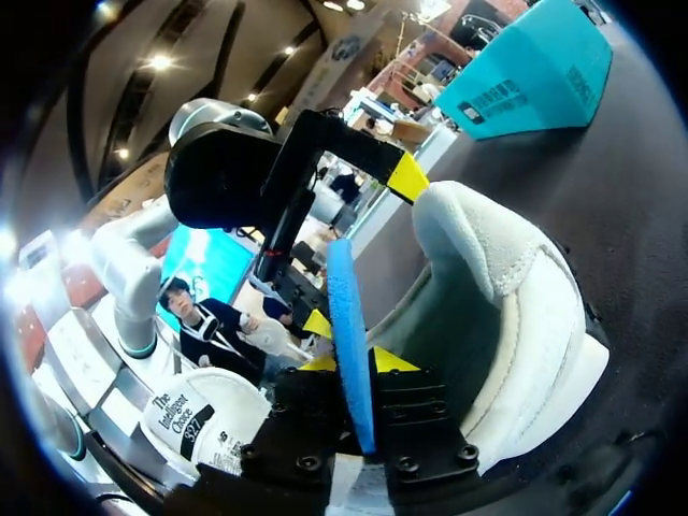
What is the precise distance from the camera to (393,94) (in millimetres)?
4942

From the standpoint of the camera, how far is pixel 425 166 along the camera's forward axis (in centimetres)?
108.7

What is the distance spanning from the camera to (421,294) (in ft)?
0.377

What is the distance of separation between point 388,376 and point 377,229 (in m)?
1.181

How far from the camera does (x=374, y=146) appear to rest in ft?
0.356

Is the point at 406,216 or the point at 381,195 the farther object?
the point at 381,195

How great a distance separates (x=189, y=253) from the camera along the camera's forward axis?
1.255 meters

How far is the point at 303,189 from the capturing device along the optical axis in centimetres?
14.8

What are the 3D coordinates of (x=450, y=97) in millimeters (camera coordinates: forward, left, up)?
(334, -183, 333)

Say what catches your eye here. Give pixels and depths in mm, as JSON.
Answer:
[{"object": "insole", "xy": [342, 306], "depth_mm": 57}]

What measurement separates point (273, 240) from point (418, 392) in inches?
5.46

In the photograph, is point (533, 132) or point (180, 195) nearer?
point (180, 195)

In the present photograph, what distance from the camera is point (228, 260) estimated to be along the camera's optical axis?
1.302 meters

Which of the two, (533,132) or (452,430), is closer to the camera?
(452,430)

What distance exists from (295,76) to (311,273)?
621.2 centimetres

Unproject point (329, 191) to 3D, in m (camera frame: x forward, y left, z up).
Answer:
(1.931, 0.267, 0.644)

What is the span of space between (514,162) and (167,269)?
1.934m

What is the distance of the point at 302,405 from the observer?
0.216 ft
